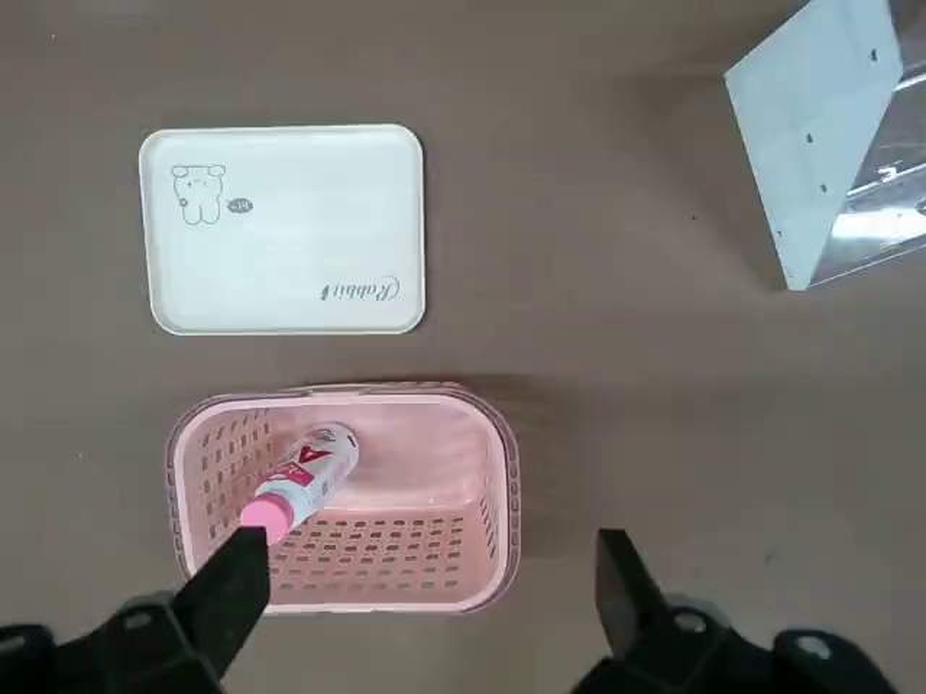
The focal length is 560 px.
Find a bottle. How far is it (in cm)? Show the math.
Location: (301, 477)
Opposite edges: (280, 464), (326, 502)
Apparent size = sqrt((326 - 280)^2 + (502 - 464)^2) = 60 px
True size ≈ 5.4 cm
Distance = focal length * true size / apparent size = 560 * 5.4 / 60 = 50.4 cm
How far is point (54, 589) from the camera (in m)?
0.683
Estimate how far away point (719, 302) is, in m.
0.604
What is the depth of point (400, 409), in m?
0.629
